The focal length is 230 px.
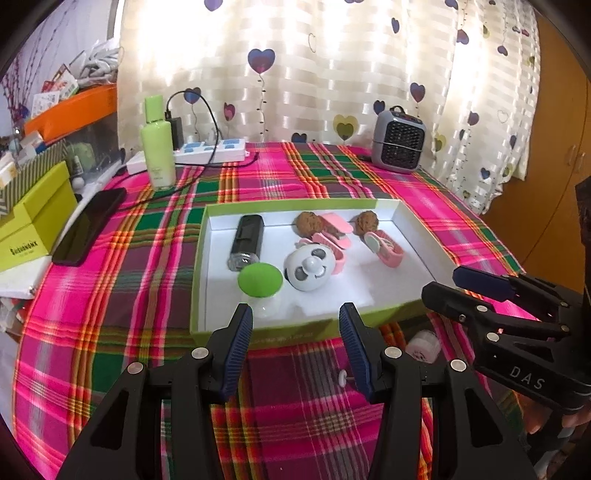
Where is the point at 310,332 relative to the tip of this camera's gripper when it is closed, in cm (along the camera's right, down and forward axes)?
(1.1, 2.1, 1.8)

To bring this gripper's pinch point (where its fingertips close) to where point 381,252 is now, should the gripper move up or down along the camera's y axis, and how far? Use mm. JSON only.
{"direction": "up", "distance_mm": 33}

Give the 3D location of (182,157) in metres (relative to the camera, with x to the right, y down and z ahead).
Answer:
(-0.213, -0.177, 0.368)

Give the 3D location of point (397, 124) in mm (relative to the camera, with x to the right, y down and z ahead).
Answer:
(204, -252, 370)

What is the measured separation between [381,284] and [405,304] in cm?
5.7

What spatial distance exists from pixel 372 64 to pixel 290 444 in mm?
709

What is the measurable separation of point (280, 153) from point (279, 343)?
405mm

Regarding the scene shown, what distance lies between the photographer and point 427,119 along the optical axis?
0.51m

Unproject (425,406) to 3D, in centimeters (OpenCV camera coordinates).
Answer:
(10.1, 12.0, 12.4)

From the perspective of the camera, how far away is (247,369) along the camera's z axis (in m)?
0.14

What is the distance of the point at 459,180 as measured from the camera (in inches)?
29.14

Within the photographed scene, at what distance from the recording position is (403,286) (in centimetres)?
21.1

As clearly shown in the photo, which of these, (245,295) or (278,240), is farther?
(278,240)

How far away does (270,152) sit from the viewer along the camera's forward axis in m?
0.45

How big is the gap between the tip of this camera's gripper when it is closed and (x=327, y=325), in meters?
0.03

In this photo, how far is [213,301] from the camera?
181mm

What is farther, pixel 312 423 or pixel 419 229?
pixel 419 229

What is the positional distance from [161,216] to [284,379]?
0.25 metres

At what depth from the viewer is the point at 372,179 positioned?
0.40 metres

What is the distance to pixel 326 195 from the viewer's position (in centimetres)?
32.7

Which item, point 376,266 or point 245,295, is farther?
point 376,266

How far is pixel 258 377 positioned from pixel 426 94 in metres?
0.75

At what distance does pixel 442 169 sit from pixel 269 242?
72.2cm

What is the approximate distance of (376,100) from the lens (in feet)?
1.59

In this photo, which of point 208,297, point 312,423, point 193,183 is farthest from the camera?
point 193,183

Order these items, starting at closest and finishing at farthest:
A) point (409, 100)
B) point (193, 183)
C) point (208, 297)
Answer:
1. point (208, 297)
2. point (193, 183)
3. point (409, 100)

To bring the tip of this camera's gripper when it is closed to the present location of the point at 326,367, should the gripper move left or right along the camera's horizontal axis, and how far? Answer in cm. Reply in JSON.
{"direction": "right", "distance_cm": 2.3}
